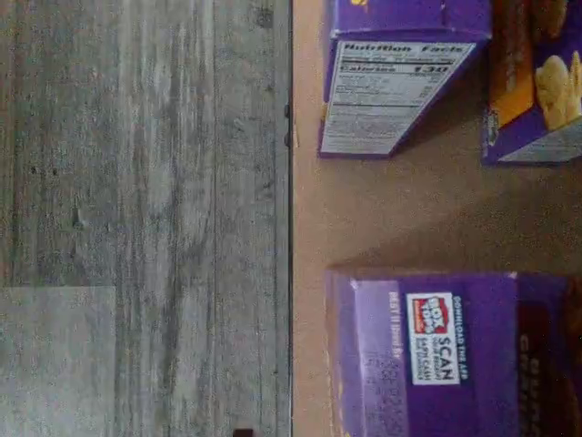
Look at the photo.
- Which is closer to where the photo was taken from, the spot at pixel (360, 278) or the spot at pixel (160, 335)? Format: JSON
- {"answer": "spot at pixel (360, 278)"}
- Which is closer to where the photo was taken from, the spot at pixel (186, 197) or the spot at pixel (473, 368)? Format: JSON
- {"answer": "spot at pixel (473, 368)"}
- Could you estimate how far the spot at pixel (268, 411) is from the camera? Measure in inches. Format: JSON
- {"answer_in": 16.6}
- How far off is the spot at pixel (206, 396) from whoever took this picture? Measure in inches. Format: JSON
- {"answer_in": 16.6}
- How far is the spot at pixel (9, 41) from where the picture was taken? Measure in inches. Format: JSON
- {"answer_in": 17.1}
